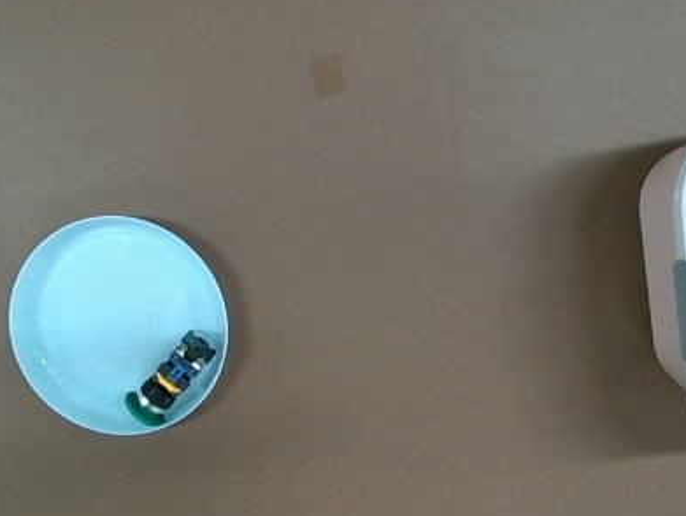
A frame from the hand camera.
Seen from the camera, the blue plate @ (92, 308) lies at a depth of 573 mm.
The point at (443, 471) has a depth from the camera of 575 mm.
The camera sees the point at (350, 169) at a depth of 554 mm.
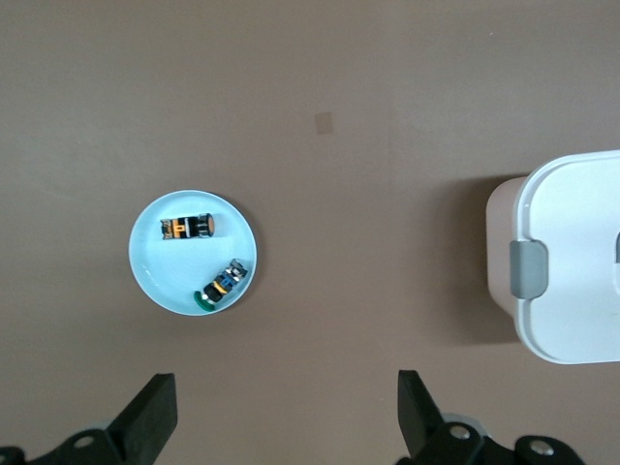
Seen from the camera, the point at (534, 225) lies at a depth of 405 mm.
The point at (122, 22) has a depth from the camera of 520 mm.
The camera sees the blue plate @ (189, 265) at a depth of 564 mm.
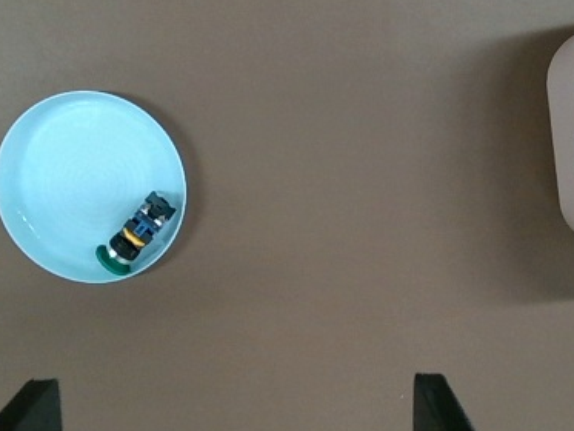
Seen from the camera, the plate @ (66, 179) lies at a depth of 575 mm.
The point at (494, 253) has a depth from the camera of 575 mm.
The camera sees the switch @ (134, 233) at a depth of 546 mm.
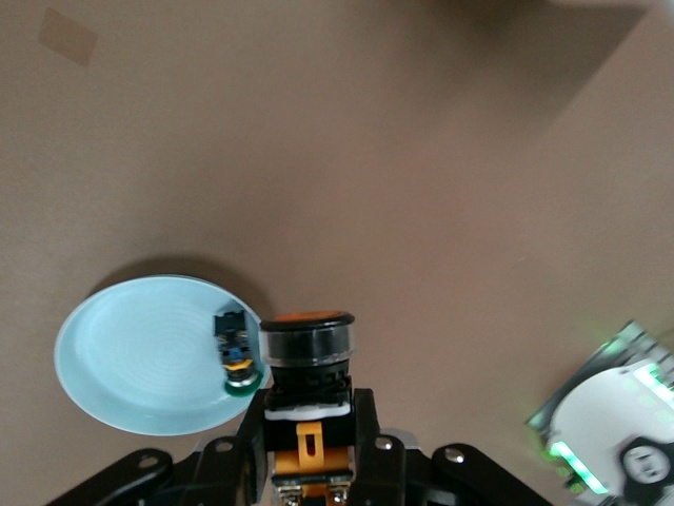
Seen from the camera, the point at (103, 400) lies at a depth of 391 mm.
The yellow-green cap @ (236, 356) has a depth from the camera of 366 mm.
The camera sees the tiny black cylindrical orange switch @ (306, 364) at a depth of 140 mm.
